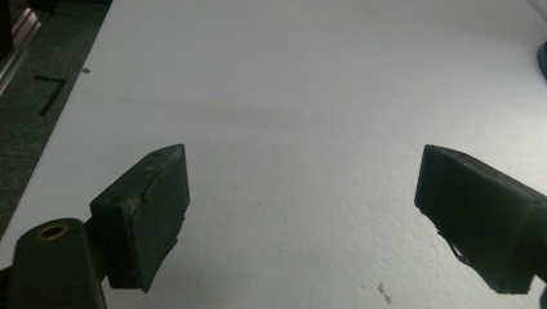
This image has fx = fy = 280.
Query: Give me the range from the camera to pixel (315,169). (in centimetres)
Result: 16.3
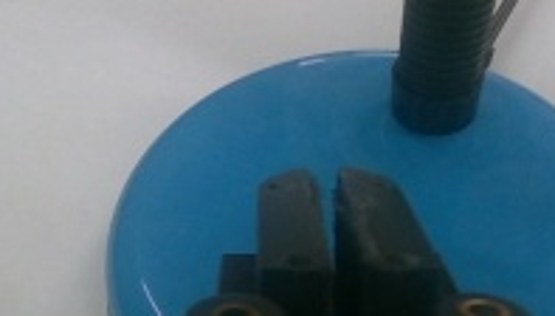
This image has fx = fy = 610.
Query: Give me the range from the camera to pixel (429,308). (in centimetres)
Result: 7.5
